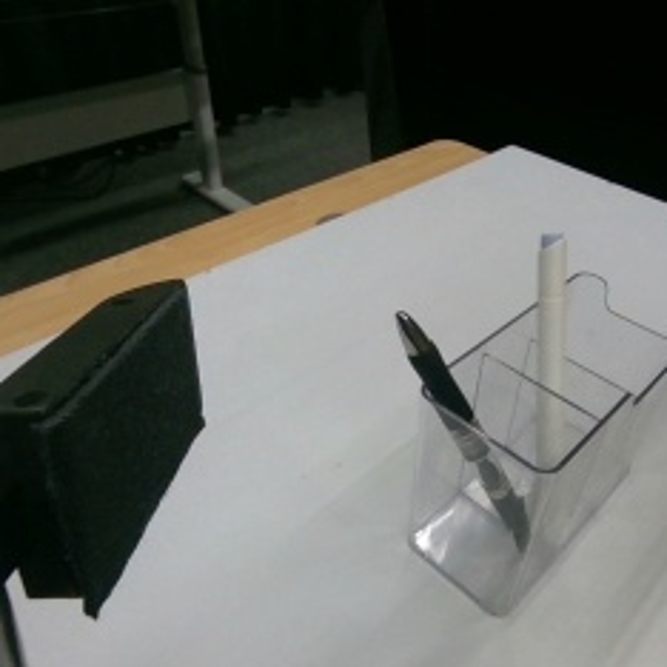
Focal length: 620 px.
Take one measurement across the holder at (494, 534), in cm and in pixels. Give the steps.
Actual size ~ 15.4 cm
Edge pixels: (422, 557), (623, 320)
Size in the image = sqrt((623 - 422)**2 + (557 - 320)**2) = 311 px
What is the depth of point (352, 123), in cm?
254.9
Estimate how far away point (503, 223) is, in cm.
56.4
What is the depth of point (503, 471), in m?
0.225
